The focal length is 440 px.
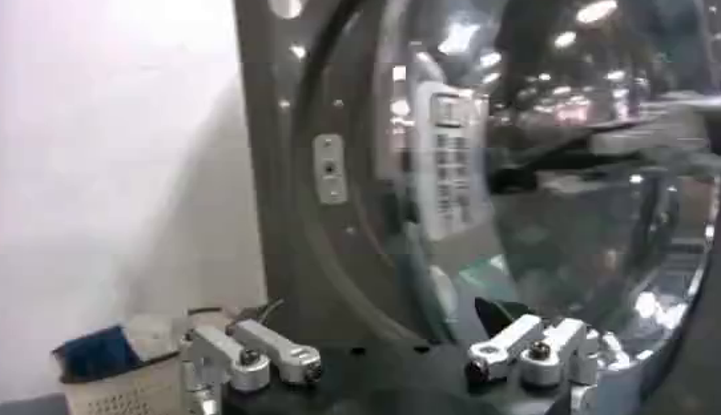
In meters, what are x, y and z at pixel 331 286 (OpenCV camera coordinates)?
(-0.036, 0.098, 0.549)

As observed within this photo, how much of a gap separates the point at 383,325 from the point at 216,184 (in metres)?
0.957

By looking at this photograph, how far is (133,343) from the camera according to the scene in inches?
44.93

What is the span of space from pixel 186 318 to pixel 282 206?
873 mm

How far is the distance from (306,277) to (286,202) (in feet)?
0.315

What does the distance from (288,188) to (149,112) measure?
99.5 cm

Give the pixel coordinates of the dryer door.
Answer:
(550, 157)

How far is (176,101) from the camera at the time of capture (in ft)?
4.369

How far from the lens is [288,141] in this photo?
1.729 ft

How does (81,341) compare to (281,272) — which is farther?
(81,341)

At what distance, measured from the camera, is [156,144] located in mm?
1327

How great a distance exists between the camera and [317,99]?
528mm

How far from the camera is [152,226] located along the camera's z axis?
1.332m

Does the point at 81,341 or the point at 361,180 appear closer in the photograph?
the point at 361,180

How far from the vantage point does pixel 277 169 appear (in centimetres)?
53.4

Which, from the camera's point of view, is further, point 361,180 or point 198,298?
point 198,298

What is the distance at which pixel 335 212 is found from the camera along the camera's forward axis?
1.797ft

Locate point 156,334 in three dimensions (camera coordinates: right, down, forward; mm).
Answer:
(-549, 341, 1178)
